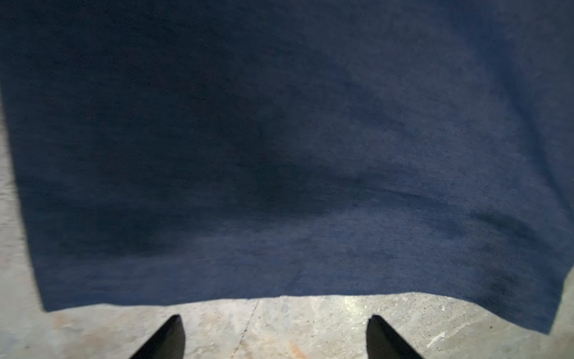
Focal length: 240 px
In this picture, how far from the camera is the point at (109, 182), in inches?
About 5.1 inches from the camera.

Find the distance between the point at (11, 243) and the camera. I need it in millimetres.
128 millimetres from the camera.

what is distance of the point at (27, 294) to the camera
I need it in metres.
0.139 metres.

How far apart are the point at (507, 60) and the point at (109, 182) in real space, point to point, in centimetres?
22.6 centimetres or so.

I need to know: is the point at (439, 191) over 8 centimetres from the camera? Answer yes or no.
Yes

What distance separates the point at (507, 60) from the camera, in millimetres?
I'd say 138 millimetres.

